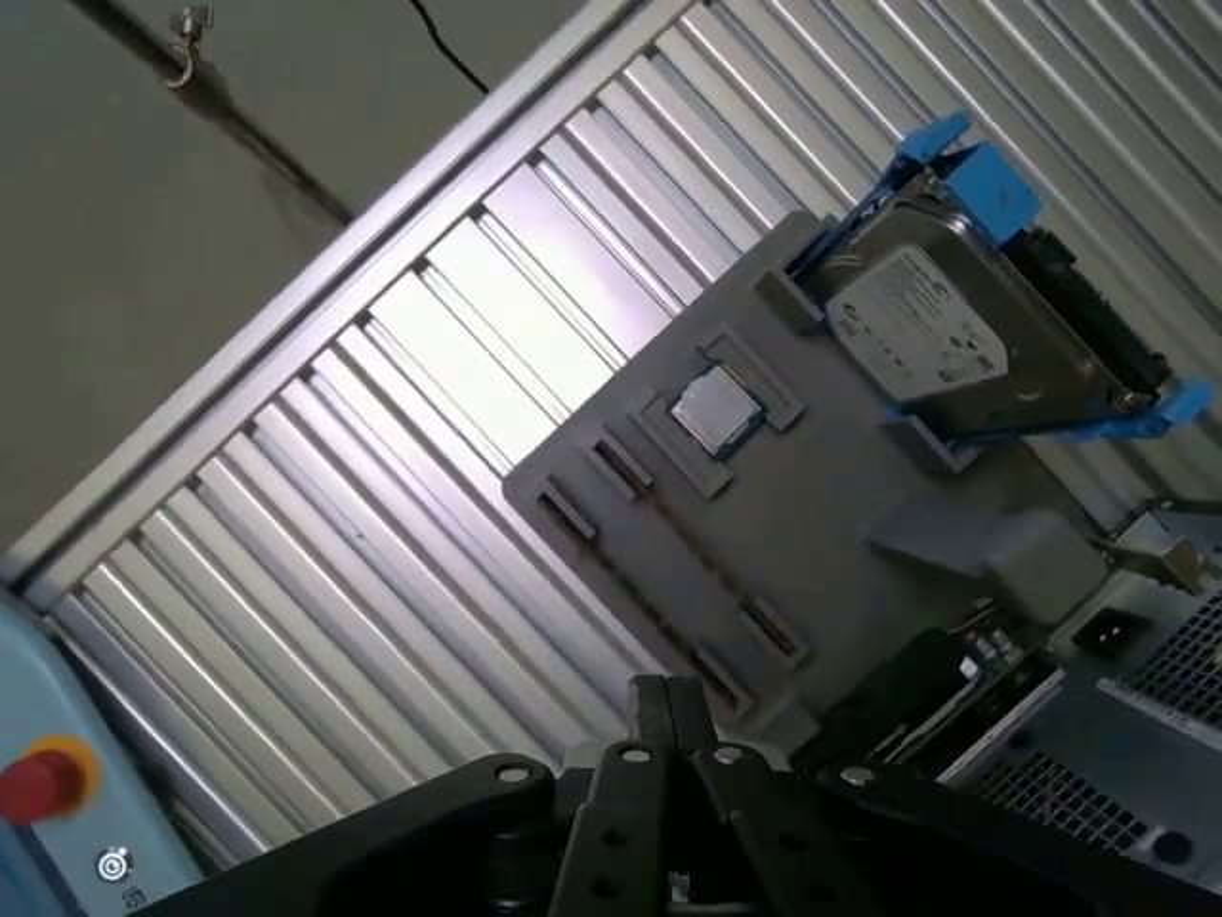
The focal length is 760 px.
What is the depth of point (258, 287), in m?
1.121
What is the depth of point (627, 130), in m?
0.376
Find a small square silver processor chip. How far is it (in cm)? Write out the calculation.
Location: (715, 409)
Edge pixels: (690, 384), (743, 437)
Span in the image = sqrt((743 - 690)**2 + (437 - 384)**2) = 75 px
Actual span ~ 3.6 cm
Distance = focal length * actual span / span in the image = 760 * 3.6 / 75 = 36.5 cm
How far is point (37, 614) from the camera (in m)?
0.377
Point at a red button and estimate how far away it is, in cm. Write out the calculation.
Location: (41, 784)
Edge pixels: (42, 751), (42, 818)
Span in the image = 818 - 751 = 67 px
Actual span ~ 2.8 cm
Distance = focal length * actual span / span in the image = 760 * 2.8 / 67 = 31.8 cm
